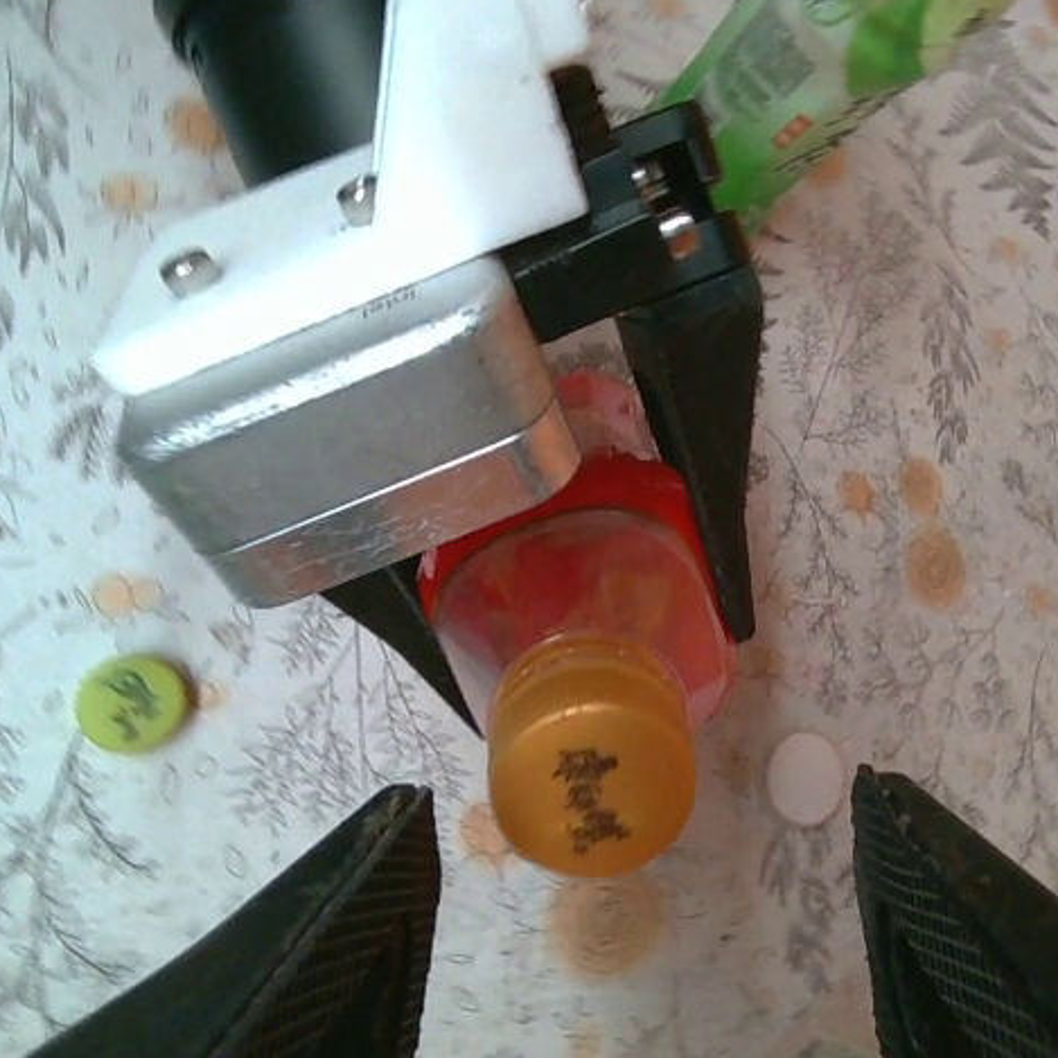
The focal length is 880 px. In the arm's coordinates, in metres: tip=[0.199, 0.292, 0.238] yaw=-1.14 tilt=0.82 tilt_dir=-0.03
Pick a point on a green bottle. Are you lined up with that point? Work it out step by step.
Green bottle: at (810, 53)
Spot straight below the gripper: (553, 804)
Gap right in the picture ≈ 0.103 m
Gap up in the picture ≈ 0.210 m
Picture right, in the arm's axes = (cos(yaw), sin(yaw)) = (cos(-1.14), sin(-1.14)) = (0.418, -0.909)
Picture up, in the arm's axes = (-sin(yaw), cos(yaw)) = (0.909, 0.418)
Move = gap right × picture right + gap up × picture up = 0.103 × (0.418, -0.909) + 0.210 × (0.909, 0.418) = (0.234, -0.006) m
Target = tip + move = (0.199, 0.292) + (0.234, -0.006) = (0.433, 0.286) m
Distance to move = √(0.234² + (-0.006)²) = 0.234 m
Lined up (within 0.02 m)? 0.234 ≥ 0.02, so no
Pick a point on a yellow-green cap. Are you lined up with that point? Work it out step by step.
Yellow-green cap: at (134, 702)
Spot straight below the gripper: (553, 804)
Gap right in the picture ≈ -0.067 m
Gap up in the picture ≈ 0.021 m
Picture right, in the arm's axes = (cos(yaw), sin(yaw)) = (cos(-1.14), sin(-1.14)) = (0.418, -0.909)
Picture up, in the arm's axes = (-sin(yaw), cos(yaw)) = (0.909, 0.418)
Move = gap right × picture right + gap up × picture up = -0.067 × (0.418, -0.909) + 0.021 × (0.909, 0.418) = (-0.009, 0.070) m
Target = tip + move = (0.199, 0.292) + (-0.009, 0.070) = (0.190, 0.362) m
Distance to move = √((-0.009)² + 0.070²) = 0.071 m
Lined up (within 0.02 m)? 0.071 ≥ 0.02, so no
